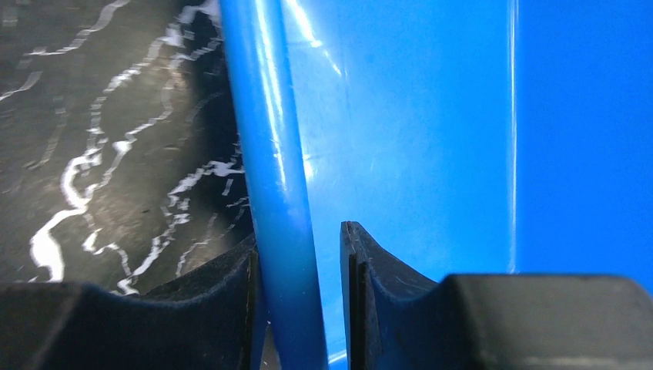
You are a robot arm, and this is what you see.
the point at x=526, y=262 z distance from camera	13 inches
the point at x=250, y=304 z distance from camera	4 inches
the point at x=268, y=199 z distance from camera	4 inches
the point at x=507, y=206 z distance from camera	13 inches
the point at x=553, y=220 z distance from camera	12 inches
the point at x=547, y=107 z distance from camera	11 inches
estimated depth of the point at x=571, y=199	11 inches
